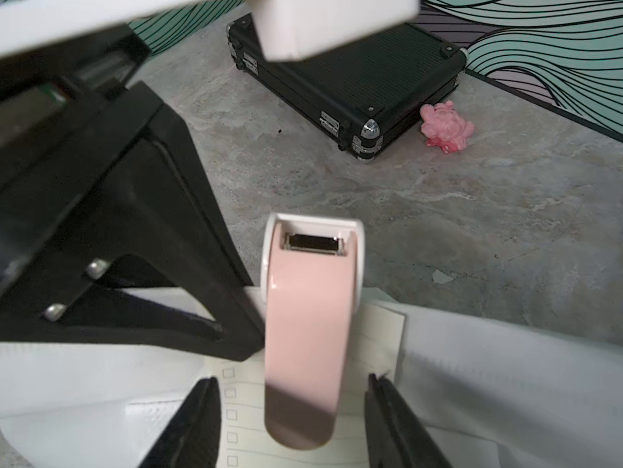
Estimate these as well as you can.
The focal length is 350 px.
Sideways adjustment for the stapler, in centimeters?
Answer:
Right 0.5 centimetres.
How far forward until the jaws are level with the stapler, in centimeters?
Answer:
1.4 centimetres.
